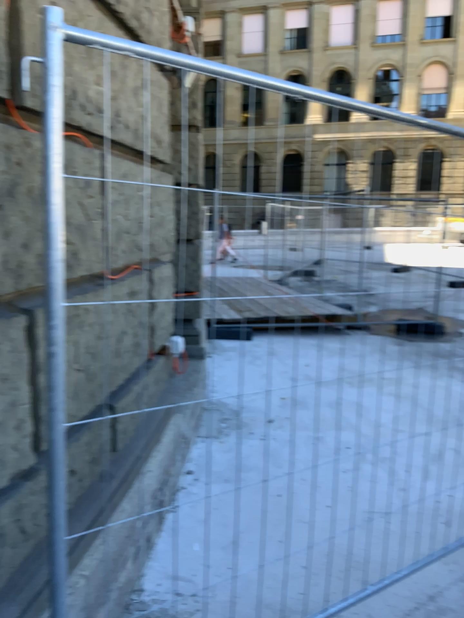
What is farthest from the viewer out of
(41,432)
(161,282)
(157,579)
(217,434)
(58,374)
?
(217,434)

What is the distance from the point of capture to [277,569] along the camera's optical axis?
99.2 inches

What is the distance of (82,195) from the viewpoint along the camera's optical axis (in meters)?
1.83

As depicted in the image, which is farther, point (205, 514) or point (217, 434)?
point (217, 434)

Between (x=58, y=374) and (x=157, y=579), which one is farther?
(x=157, y=579)

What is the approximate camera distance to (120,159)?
2.25 meters

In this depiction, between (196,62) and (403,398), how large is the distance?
13.3ft

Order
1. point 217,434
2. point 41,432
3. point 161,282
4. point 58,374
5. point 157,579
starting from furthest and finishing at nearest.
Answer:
point 217,434 → point 161,282 → point 157,579 → point 41,432 → point 58,374

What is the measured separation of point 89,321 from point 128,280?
50cm

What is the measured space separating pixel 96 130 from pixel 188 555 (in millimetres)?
2010

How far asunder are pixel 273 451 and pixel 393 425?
112cm

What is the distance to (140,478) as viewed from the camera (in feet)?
8.20

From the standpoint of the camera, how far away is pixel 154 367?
2.81 metres

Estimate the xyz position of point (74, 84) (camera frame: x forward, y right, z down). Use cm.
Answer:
(172, -52, -73)

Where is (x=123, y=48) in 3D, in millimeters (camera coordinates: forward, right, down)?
(1159, -244, -577)

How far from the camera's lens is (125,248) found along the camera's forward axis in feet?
7.51

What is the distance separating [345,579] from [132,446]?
119 cm

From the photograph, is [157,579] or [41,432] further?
[157,579]

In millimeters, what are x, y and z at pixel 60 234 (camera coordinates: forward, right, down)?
(1179, -391, -165)

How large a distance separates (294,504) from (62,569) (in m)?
2.00

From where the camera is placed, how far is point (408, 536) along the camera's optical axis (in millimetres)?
2812

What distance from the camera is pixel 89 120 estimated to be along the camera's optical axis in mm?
1847

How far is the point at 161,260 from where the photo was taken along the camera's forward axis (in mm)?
2910
